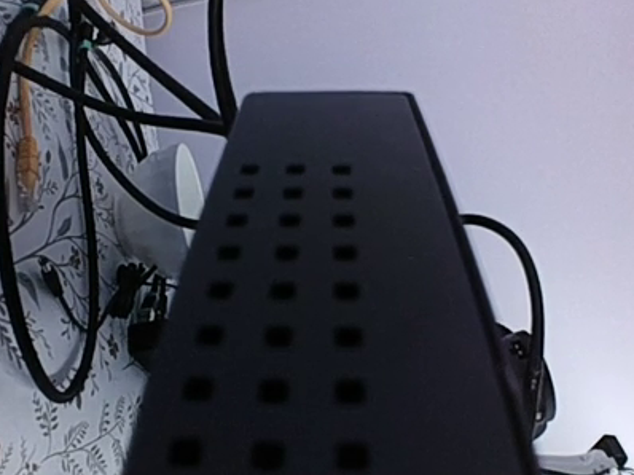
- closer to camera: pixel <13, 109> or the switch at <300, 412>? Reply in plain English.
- The switch at <300, 412>.
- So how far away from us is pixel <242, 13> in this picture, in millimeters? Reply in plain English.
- I'd say 714 millimeters.
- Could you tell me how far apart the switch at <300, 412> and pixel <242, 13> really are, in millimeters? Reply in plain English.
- It comes to 758 millimeters.
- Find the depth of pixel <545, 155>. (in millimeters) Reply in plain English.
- 725 millimeters or so.
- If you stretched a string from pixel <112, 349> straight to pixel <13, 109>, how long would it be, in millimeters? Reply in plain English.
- Somewhere around 184 millimeters.
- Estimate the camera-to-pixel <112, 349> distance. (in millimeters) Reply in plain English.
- Roughly 368 millimeters from the viewpoint.
